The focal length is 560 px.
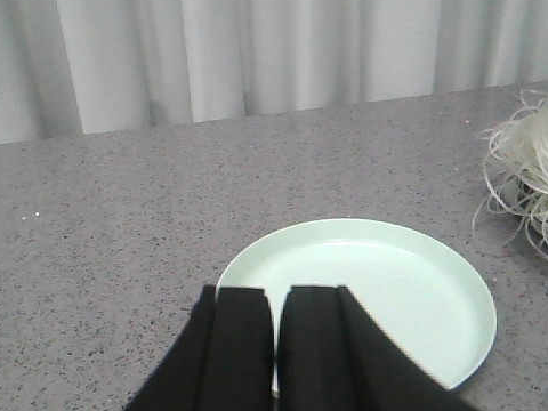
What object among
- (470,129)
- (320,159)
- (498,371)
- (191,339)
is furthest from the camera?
(470,129)

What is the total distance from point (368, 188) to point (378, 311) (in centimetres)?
17.3

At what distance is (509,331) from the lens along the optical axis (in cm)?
36.5

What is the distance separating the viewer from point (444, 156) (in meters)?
0.580

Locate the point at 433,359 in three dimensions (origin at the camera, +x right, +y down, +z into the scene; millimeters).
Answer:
(98, 94, 346)

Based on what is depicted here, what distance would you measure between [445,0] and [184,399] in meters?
0.711

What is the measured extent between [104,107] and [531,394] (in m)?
0.543

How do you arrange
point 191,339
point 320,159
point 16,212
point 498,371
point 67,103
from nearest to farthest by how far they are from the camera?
point 191,339
point 498,371
point 16,212
point 320,159
point 67,103

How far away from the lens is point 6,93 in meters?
0.646

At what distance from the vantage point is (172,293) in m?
0.417

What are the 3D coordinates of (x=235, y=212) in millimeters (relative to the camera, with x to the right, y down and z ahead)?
(-35, 7, 510)

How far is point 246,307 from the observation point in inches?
4.21

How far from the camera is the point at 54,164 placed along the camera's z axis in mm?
615

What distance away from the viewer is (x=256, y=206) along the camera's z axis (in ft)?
1.696

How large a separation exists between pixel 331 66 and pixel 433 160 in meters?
0.207

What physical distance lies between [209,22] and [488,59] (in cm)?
37.4

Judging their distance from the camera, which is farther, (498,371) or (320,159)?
(320,159)

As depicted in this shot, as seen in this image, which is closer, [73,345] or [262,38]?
[73,345]

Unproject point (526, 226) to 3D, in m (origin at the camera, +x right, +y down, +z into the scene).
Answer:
(0.202, 0.017, 0.449)

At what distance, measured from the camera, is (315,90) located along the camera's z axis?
0.710 m

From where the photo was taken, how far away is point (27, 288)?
43.4 centimetres

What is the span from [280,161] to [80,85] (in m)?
0.255
